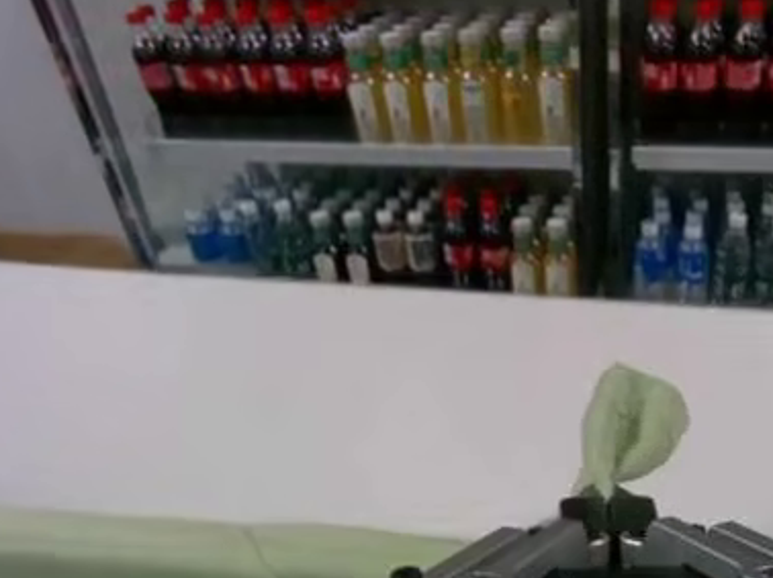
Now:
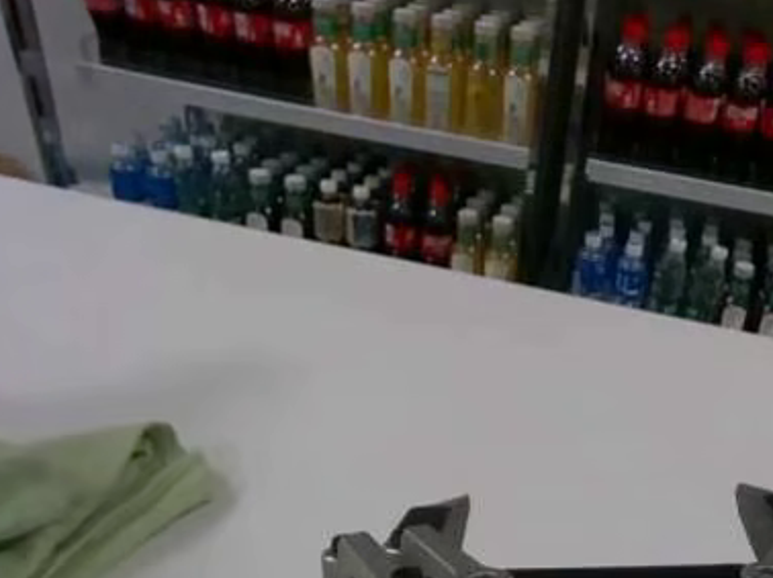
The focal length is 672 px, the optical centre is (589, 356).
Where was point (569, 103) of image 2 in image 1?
[605, 92]
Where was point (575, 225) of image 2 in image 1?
[629, 216]
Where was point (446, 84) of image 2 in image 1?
[482, 97]
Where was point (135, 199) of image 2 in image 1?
[212, 257]
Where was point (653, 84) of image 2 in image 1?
[689, 60]
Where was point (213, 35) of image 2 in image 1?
[259, 92]
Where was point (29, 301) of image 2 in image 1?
[114, 386]
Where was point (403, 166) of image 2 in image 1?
[453, 184]
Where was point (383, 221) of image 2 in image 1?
[440, 242]
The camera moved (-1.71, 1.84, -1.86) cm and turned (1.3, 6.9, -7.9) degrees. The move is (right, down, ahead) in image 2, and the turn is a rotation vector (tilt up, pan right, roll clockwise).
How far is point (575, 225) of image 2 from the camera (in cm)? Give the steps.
In image 1: (629, 216)
Lens distortion: small
With the camera's turn undone = (629, 216) rotated by (-1.3, -6.9, 7.9) degrees = (566, 233)
Disparity in x = 566 - 575 = -9 px, too small to triangulate
Estimated depth ≈ 129.0 cm
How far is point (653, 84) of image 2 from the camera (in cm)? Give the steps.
In image 1: (689, 60)
Lens distortion: small
With the camera's turn undone = (689, 60) rotated by (-1.3, -6.9, 7.9) degrees = (645, 93)
Disparity in y = 93 - 84 = 9 px, too small to triangulate
Estimated depth ≈ 119.3 cm
